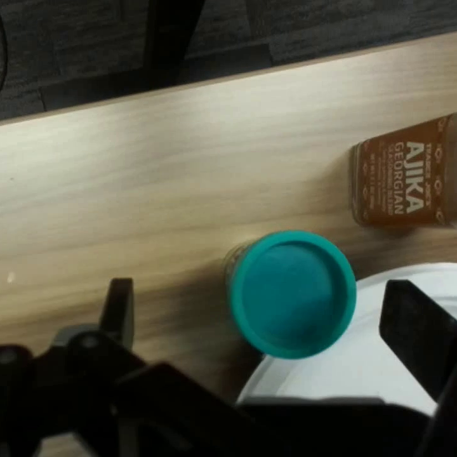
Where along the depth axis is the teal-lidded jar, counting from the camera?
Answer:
18.6 cm.
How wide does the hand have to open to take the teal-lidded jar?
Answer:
5.0 cm.
